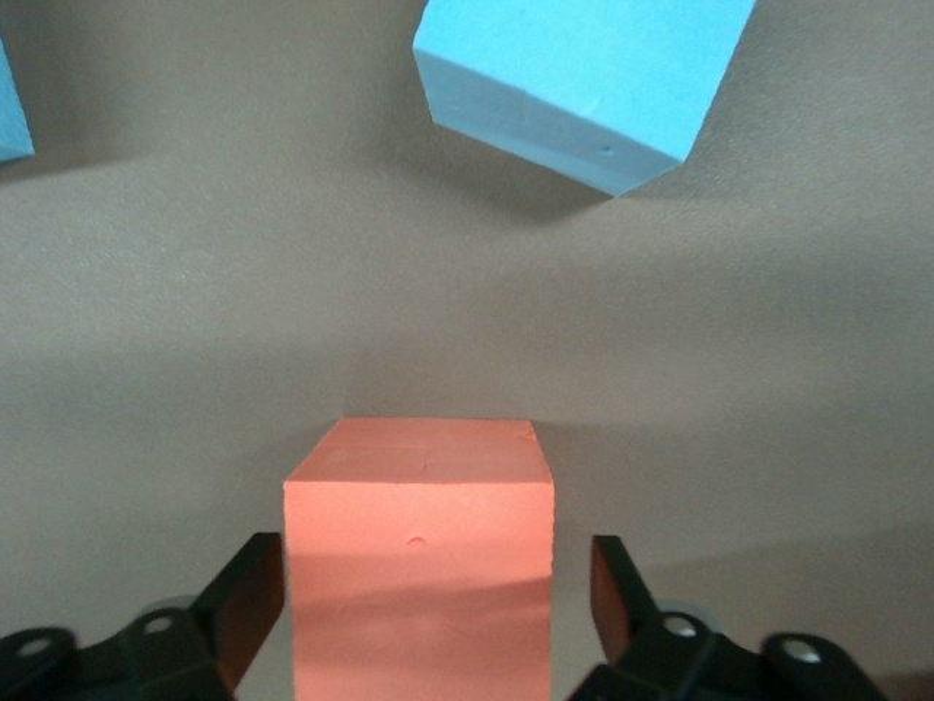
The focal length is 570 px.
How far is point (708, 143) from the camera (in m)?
0.171
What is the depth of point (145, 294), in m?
0.181
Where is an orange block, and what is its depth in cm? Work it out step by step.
Location: (419, 519)
Edge pixels: (288, 560), (550, 560)
Span in pixels = 550 − 288 = 262 px
Real span ≈ 6.0 cm
Depth = focal length × real span ÷ span in pixels = 570 × 6.0 ÷ 262 = 13.1 cm
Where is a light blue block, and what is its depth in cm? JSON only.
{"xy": [594, 88], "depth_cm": 11.5}
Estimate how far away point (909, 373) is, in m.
0.182
